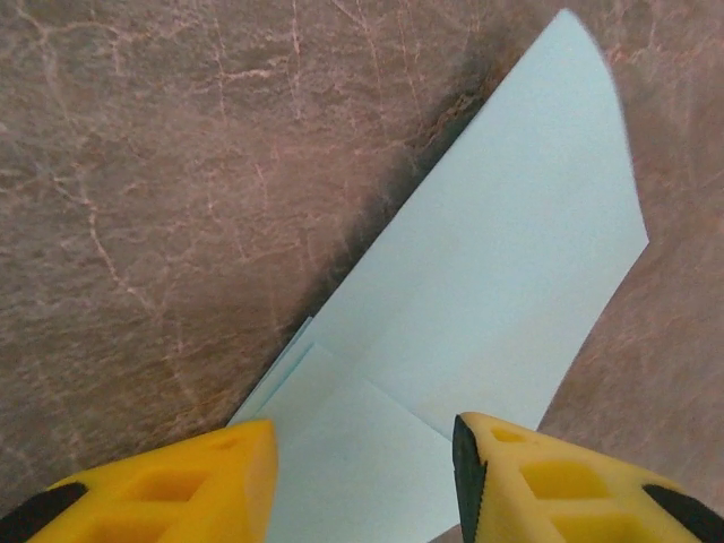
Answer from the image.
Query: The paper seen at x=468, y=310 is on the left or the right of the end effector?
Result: right
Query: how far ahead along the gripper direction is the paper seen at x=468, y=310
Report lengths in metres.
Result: 0.036 meters
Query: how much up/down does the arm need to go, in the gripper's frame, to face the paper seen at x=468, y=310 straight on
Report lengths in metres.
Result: 0.010 meters up
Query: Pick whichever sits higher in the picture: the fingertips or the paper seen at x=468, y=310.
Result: the paper seen at x=468, y=310
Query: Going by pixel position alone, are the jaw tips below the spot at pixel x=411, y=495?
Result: no
